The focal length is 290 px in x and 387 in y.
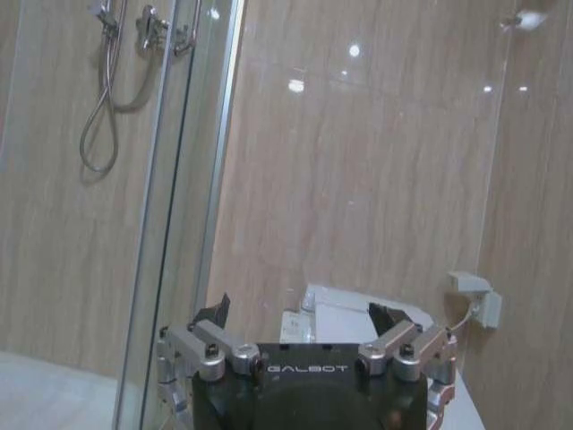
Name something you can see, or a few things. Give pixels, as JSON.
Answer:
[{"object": "glass shower door", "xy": [170, 223]}]

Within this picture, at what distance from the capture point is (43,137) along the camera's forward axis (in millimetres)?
1075

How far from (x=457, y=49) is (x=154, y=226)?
3.932 ft

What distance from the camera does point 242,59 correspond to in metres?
1.143

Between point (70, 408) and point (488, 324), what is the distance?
4.640ft

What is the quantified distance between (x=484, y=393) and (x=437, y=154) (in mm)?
680

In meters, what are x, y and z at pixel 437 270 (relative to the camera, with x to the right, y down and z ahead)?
(0.576, 0.148, 1.136)

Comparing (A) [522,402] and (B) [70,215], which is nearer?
(A) [522,402]

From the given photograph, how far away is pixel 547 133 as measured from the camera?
916mm

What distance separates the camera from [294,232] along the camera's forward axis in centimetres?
113.1

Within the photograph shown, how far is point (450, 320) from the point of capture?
1117 mm

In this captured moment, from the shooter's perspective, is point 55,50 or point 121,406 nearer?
point 121,406

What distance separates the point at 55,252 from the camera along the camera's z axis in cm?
106.0

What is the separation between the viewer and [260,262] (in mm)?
1128

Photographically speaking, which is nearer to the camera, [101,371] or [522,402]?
[522,402]

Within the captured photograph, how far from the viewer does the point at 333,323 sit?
0.805m

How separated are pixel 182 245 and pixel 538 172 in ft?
3.824

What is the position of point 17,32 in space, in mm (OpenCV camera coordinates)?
(-1009, -522, 1079)
